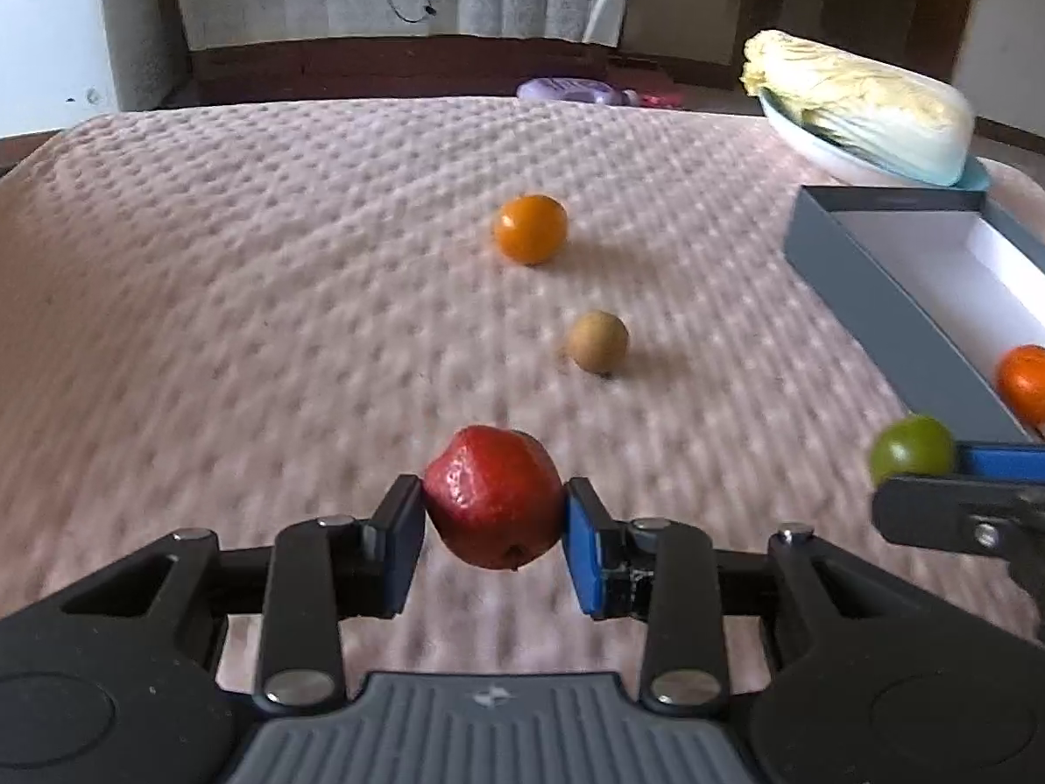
Q1. Determine whether the brown fruit at (x=597, y=343) is narrower than 1 cm.
A1. No.

Q2. how wide is the orange, more than 5 cm?
A2. No.

Q3. which is nearer, the red fruit at (x=494, y=510) or the brown fruit at (x=597, y=343)
A3. The red fruit.

Q4. Now determine: the orange or the pink cloth, which is farther from the camera?
A4. The orange.

